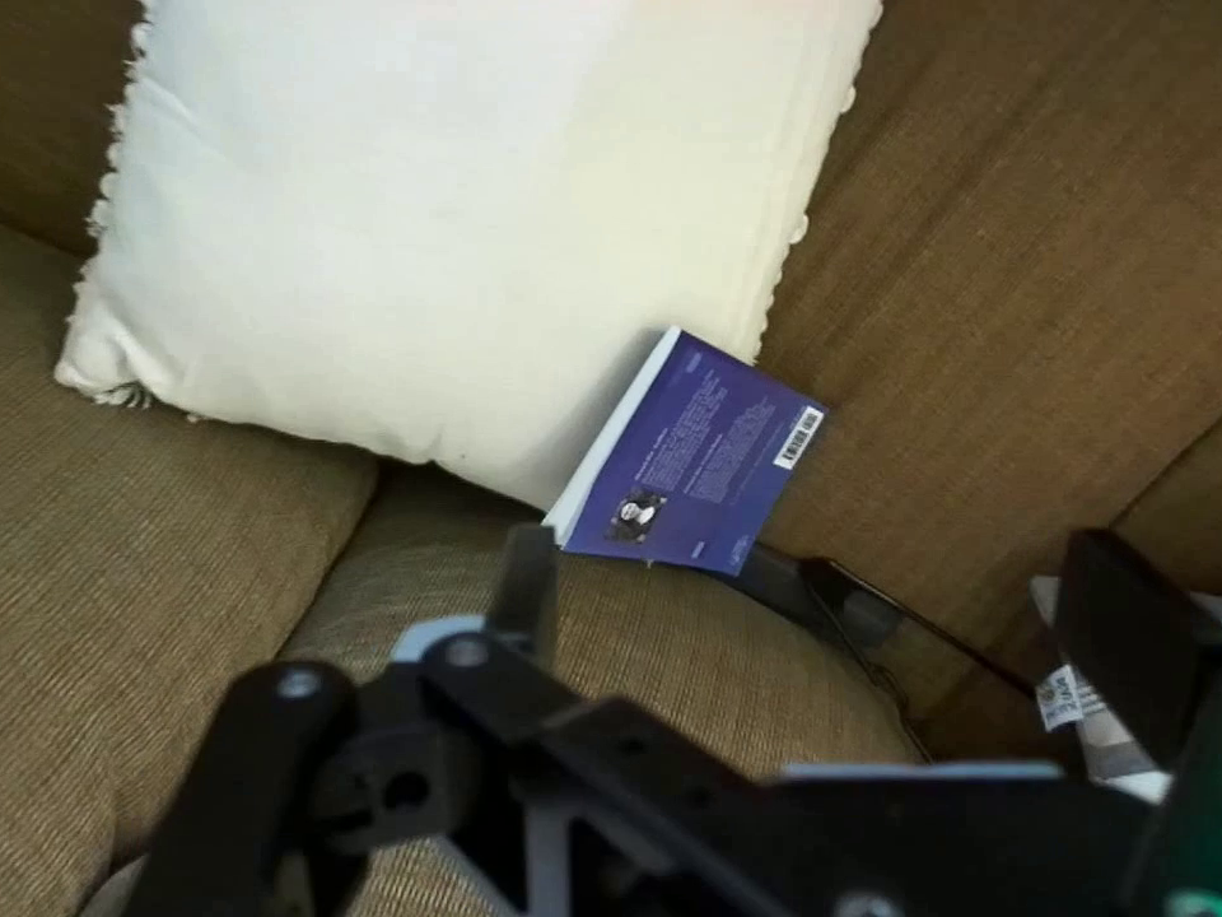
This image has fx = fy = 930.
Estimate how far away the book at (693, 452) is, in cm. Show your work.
Physical size: about 15.5 cm
Opposite edges: (634, 559), (743, 362)
Size in the image = sqrt((743 - 634)^2 + (559 - 362)^2) = 225 px
Distance = focal length * physical size / size in the image = 930 * 15.5 / 225 = 64.1 cm
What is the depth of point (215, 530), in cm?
56.9
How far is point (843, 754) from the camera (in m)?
0.64
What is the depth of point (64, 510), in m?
0.51
